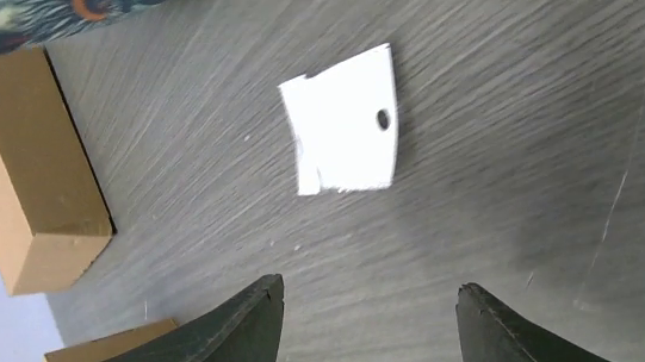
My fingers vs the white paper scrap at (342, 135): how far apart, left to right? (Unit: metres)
0.012 left
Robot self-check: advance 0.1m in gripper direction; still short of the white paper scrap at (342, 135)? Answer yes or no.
No
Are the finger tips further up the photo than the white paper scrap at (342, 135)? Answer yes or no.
No
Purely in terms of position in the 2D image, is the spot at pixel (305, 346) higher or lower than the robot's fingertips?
Lower
